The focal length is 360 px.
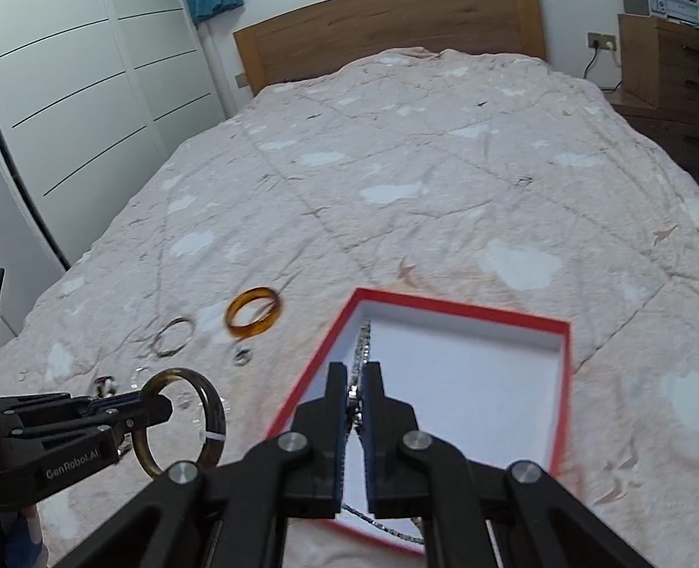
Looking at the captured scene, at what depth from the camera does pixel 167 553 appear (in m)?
0.043

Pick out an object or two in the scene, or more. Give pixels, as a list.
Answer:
- beaded chain (362, 353)

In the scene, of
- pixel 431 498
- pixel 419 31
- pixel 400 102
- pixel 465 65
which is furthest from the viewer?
pixel 419 31

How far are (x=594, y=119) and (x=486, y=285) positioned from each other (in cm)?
62.4

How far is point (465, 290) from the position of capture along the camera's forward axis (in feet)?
1.171

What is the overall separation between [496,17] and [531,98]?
2.641ft

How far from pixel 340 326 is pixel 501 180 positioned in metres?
0.388

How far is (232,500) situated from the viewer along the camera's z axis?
0.192 ft

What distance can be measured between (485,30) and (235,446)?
5.869 feet

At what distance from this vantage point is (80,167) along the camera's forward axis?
1.015 metres

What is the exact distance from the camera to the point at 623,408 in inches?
8.19

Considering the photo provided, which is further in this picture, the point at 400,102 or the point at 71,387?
the point at 400,102

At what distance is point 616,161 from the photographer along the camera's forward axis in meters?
0.481

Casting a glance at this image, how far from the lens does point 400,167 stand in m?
0.638

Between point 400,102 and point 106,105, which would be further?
point 106,105

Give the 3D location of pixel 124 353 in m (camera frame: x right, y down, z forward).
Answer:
(-0.313, 0.097, 0.414)

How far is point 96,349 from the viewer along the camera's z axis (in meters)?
0.432

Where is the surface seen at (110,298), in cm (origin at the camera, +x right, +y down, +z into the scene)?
(-42.8, 2.7, 52.9)
